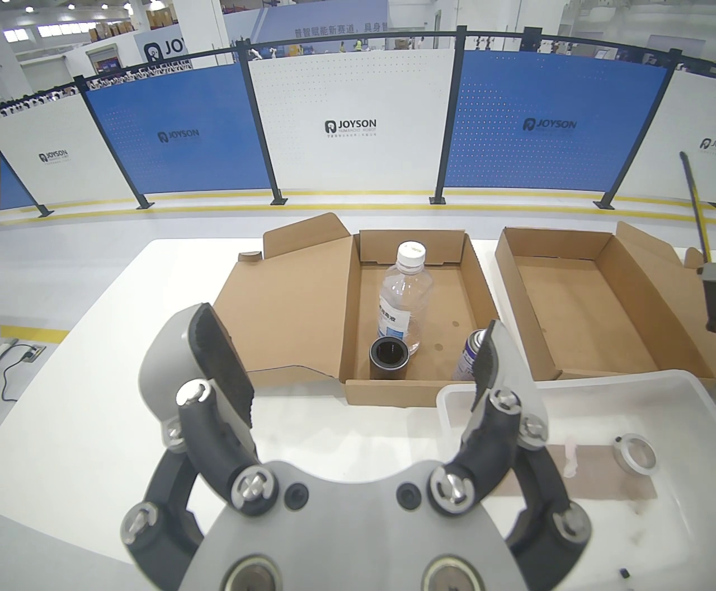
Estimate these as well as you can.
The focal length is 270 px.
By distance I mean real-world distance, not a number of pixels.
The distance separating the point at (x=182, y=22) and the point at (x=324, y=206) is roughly 6.2 feet.
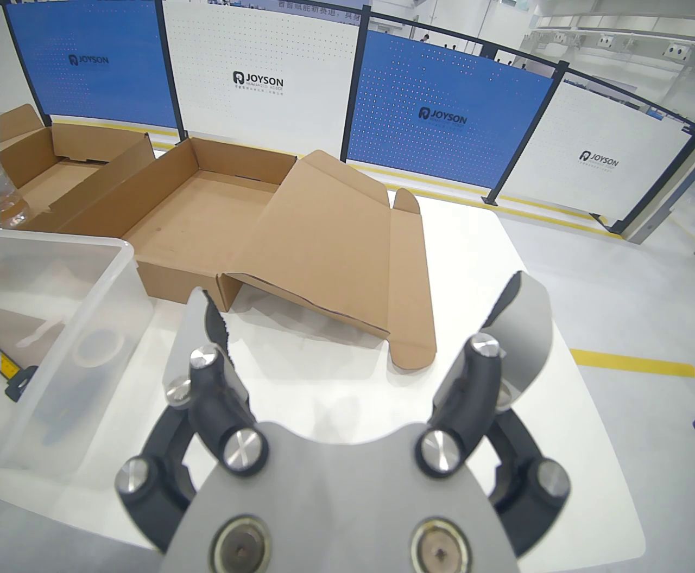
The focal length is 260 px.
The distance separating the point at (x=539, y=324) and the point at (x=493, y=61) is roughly 8.1 feet.
